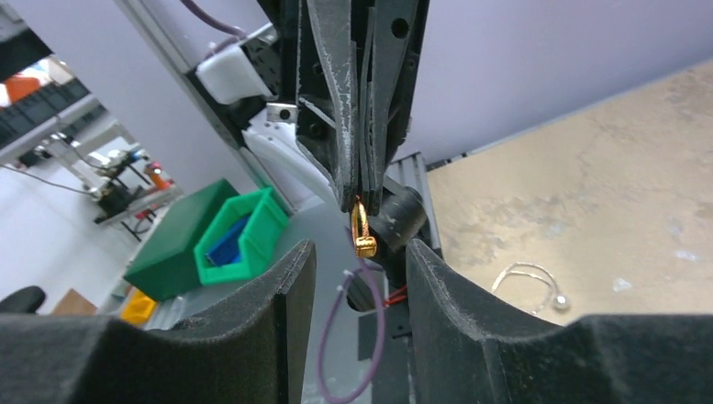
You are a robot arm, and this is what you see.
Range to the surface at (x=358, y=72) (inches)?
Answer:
about 6.4 inches
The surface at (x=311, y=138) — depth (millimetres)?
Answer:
about 203 millimetres
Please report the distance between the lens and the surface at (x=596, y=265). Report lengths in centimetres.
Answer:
about 43.7 centimetres
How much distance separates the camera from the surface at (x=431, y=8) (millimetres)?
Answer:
about 617 millimetres
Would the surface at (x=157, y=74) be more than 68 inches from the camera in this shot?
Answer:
nope
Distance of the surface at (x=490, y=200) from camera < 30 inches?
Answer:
yep
